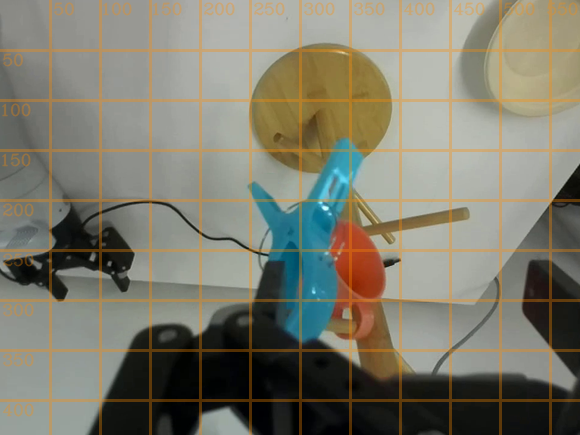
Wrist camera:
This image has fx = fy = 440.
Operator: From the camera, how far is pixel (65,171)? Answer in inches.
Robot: ~21.7 in
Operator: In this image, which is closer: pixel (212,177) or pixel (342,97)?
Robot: pixel (342,97)
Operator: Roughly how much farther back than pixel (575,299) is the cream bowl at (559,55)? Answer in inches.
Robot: ~13.9 in
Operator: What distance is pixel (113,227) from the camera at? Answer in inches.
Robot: ~23.3 in
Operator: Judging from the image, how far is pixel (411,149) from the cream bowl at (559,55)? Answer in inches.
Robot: ~7.5 in
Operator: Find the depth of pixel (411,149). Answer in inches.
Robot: ~22.1 in
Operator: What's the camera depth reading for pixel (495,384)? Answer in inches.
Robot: ~3.6 in
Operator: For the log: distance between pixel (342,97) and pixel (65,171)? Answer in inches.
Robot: ~13.5 in
